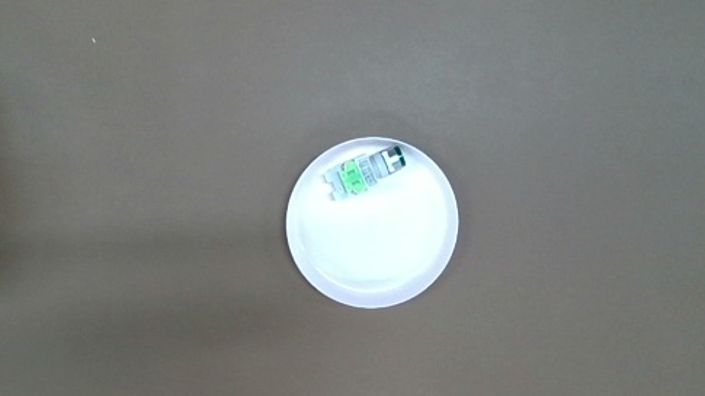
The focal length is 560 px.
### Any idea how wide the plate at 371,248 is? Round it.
roughly 7in

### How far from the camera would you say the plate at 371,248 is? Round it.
roughly 24in

